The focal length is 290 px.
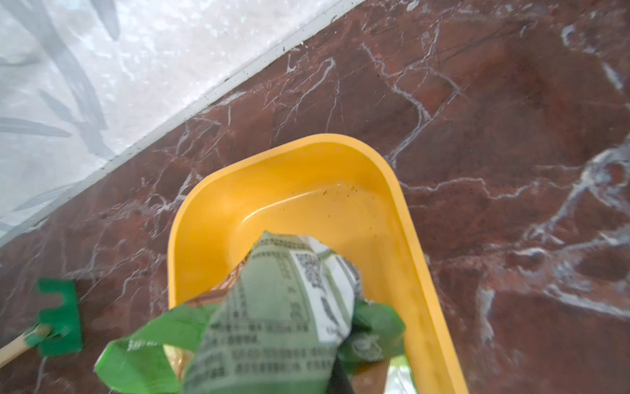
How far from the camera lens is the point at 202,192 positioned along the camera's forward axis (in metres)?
0.21

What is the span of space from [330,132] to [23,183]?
1.291ft

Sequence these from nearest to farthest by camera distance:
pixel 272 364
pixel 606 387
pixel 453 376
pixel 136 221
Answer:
1. pixel 272 364
2. pixel 453 376
3. pixel 606 387
4. pixel 136 221

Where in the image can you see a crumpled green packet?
[277,322]

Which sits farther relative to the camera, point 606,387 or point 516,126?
point 516,126

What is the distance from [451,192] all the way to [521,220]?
0.145 feet

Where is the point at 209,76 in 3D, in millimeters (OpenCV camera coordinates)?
(-123, -131, 322)

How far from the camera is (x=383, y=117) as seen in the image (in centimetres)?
24.9

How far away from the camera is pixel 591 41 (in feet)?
0.71

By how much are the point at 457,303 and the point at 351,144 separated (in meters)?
0.12

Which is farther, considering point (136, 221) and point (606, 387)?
point (136, 221)

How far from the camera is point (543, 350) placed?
0.19 m

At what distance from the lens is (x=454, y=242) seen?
0.705ft

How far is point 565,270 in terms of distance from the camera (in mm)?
195

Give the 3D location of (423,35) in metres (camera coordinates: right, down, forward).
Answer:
(0.093, -0.131, 0.254)

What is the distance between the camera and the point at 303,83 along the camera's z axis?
279 mm

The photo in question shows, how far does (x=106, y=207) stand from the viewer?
12.71 inches

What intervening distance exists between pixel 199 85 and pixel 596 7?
0.36 metres
